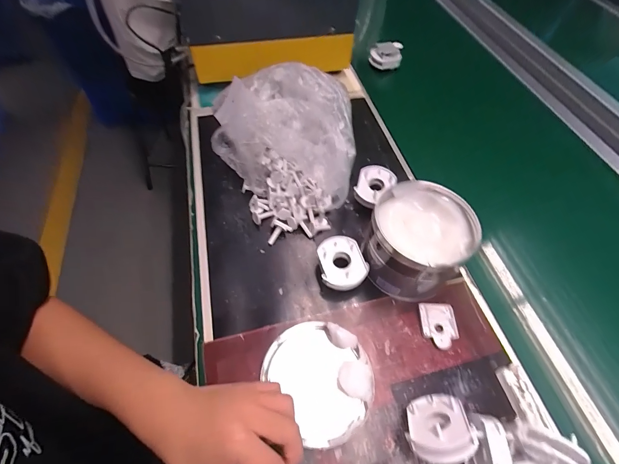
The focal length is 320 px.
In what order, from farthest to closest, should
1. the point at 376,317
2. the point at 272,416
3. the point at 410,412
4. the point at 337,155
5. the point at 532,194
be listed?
1. the point at 532,194
2. the point at 337,155
3. the point at 376,317
4. the point at 410,412
5. the point at 272,416

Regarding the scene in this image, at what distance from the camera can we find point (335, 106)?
1.769 feet

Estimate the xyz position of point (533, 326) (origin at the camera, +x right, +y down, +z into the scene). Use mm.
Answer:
(305, 129, 431)

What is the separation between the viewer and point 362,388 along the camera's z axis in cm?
36.3

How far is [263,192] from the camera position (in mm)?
521

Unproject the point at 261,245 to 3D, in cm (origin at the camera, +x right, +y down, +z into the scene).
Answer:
(-7.2, 2.0, 47.5)

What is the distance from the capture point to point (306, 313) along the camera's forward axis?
42.0cm

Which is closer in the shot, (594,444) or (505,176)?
(594,444)

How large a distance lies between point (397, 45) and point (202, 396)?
2.618 ft

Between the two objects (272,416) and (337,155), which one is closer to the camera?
(272,416)

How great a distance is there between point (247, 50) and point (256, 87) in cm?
15.8

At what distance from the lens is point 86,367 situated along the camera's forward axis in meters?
0.325

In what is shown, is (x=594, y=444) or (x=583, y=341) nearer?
(x=594, y=444)

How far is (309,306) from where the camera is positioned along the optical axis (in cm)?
42.5

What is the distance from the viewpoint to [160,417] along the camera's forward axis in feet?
0.946

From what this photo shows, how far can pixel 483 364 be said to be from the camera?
1.288 feet

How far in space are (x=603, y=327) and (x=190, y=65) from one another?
117.6cm

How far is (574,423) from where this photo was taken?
14.60 inches

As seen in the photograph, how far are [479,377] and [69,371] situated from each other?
0.456 metres

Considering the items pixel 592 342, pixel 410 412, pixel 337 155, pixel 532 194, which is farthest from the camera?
pixel 532 194

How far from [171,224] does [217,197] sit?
1646mm

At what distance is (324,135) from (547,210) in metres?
0.795

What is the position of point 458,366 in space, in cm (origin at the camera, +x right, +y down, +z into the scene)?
(18.3, 16.6, 38.9)
